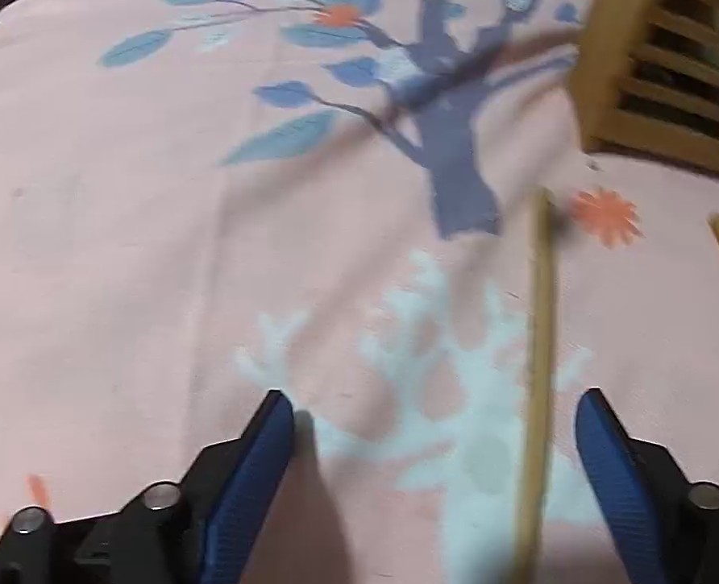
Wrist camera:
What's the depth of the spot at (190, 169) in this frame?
0.174 m

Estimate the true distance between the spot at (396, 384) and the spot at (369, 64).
0.148 m

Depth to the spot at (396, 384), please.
0.136 m

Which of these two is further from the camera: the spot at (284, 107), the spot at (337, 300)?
the spot at (284, 107)

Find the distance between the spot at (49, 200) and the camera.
0.167 m

